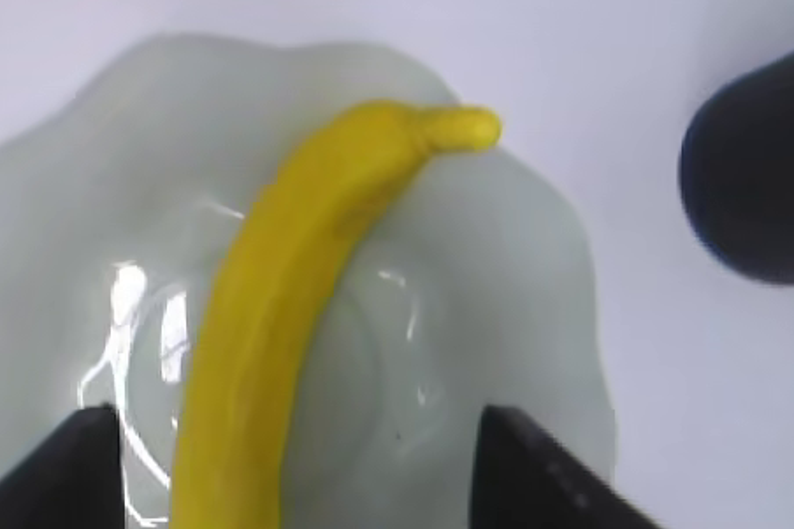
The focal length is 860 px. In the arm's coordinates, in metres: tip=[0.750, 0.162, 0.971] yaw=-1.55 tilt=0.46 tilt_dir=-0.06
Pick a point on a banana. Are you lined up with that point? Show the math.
Banana: pixel (269, 373)
Spot straight below the gripper: (267, 376)
Error right in the picture: about 0.001 m
Error up in the picture: about 0.001 m
Picture right, in the arm's axes = (cos(yaw), sin(yaw)) = (cos(-1.55), sin(-1.55)) = (0.021, -1.000)
Picture up, in the arm's axes = (-sin(yaw), cos(yaw)) = (1.000, 0.021)
Move = error right * picture right + error up * picture up = 0.001 * (0.021, -1.000) + 0.001 * (1.000, 0.021) = (0.001, -0.001) m
Target = tip + move = (0.750, 0.162) + (0.001, -0.001) = (0.751, 0.161) m
Distance to move = sqrt(0.001^2 + (-0.001)^2) = 0.001 m
Lined up (within 0.02 m)? 0.001 < 0.02, so yes
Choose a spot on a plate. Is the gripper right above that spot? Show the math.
Plate: pixel (13, 289)
Spot straight below the gripper: (267, 376)
Error right in the picture: about -0.083 m
Error up in the picture: about 0.029 m
Picture right, in the arm's axes = (cos(yaw), sin(yaw)) = (cos(-1.55), sin(-1.55)) = (0.021, -1.000)
Picture up, in the arm's axes = (-sin(yaw), cos(yaw)) = (1.000, 0.021)
Move = error right * picture right + error up * picture up = -0.083 * (0.021, -1.000) + 0.029 * (1.000, 0.021) = (0.027, 0.084) m
Target = tip + move = (0.750, 0.162) + (0.027, 0.084) = (0.777, 0.246) m
Distance to move = sqrt(0.027^2 + 0.084^2) = 0.088 m
Lined up (within 0.02 m)? 0.088 >= 0.02, so no
